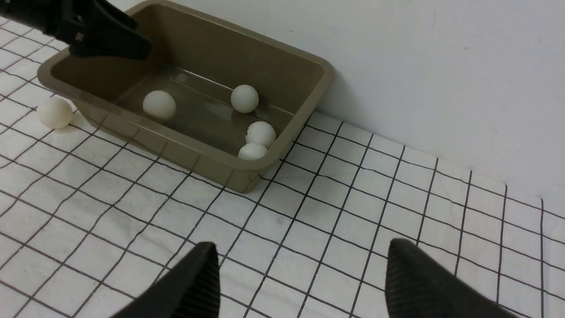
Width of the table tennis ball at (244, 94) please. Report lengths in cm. About 3.9 centimeters across.
